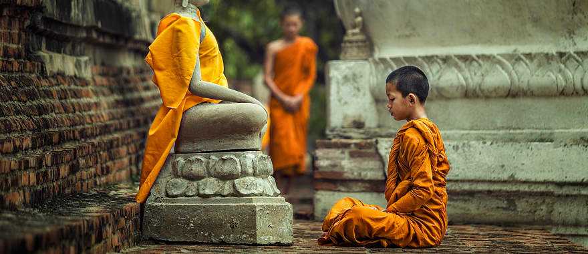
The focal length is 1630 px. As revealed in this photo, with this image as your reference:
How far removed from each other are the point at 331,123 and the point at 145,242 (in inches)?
139

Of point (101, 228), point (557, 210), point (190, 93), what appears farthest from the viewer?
point (557, 210)

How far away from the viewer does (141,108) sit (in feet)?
43.3

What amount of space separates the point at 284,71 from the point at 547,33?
5.70 metres

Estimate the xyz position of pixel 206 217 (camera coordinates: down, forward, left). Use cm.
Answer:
(47, 851, 46)

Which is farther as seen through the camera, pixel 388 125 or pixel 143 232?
pixel 388 125

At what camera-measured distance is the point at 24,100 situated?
834cm

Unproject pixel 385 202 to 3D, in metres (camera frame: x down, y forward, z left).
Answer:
(0.52, 11.33, -0.64)

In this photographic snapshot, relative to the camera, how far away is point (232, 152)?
8.68 m

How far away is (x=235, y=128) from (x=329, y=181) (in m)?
2.97

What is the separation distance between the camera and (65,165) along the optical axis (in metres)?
8.63

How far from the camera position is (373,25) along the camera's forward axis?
12.0m

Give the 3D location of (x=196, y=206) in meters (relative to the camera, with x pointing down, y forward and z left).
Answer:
(0.41, 8.53, 0.51)

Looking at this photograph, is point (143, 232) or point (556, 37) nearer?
point (143, 232)

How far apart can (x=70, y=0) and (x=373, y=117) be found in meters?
2.79

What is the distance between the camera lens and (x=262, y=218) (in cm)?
844

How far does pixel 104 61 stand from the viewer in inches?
473

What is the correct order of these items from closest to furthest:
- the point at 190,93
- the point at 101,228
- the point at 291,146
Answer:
the point at 101,228, the point at 190,93, the point at 291,146

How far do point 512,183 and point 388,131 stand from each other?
3.74ft

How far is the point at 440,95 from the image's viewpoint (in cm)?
1142

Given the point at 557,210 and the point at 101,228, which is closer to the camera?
the point at 101,228

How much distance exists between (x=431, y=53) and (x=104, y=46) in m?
2.44

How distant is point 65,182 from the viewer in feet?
28.4
